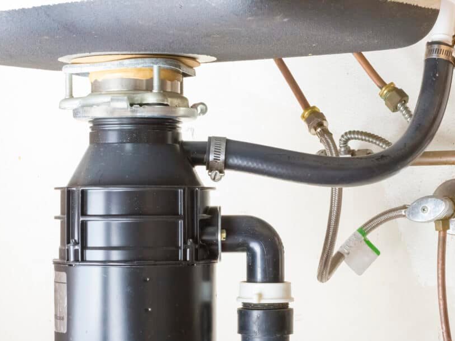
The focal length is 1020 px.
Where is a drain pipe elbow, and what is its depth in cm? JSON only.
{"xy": [255, 246], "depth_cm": 102.0}
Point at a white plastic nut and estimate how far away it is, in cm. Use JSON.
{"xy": [264, 292], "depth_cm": 101.1}
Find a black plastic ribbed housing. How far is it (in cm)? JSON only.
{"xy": [136, 250], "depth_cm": 94.9}
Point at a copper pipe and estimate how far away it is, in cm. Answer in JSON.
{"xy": [444, 306], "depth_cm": 121.6}
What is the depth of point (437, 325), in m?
1.266
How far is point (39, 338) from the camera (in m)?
1.416
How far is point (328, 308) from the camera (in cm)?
131.4
